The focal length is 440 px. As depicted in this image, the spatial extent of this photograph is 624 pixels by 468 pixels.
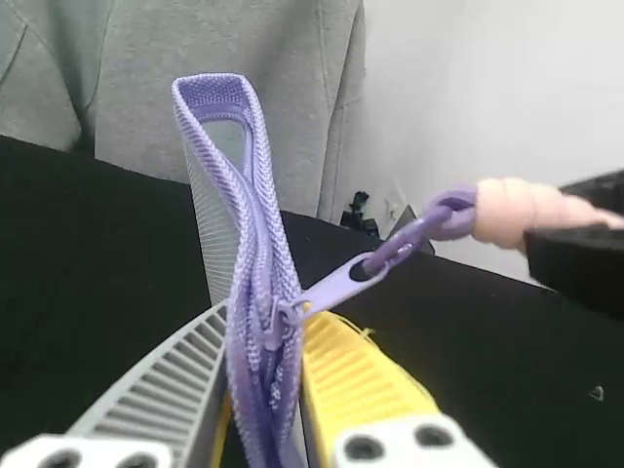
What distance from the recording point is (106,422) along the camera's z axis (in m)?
0.084

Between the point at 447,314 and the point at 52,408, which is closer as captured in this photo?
the point at 52,408

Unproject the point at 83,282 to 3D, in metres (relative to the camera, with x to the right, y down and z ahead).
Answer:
(-0.215, 0.047, 0.416)

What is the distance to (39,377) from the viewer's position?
1.031 ft

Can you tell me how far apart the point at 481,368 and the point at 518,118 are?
85.2 cm

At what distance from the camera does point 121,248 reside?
467 millimetres

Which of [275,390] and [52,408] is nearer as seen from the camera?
[275,390]

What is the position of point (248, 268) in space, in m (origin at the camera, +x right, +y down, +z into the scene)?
(-0.017, 0.009, 0.115)

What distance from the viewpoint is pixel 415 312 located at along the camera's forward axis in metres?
0.500

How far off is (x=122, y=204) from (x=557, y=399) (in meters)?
0.491

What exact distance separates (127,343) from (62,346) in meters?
0.046

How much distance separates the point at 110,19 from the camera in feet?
1.615

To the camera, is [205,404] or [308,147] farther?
[308,147]

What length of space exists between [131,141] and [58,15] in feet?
0.512

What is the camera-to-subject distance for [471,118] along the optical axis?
4.021 ft

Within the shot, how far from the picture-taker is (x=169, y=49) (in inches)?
19.98

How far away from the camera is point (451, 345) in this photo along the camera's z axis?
0.459 metres
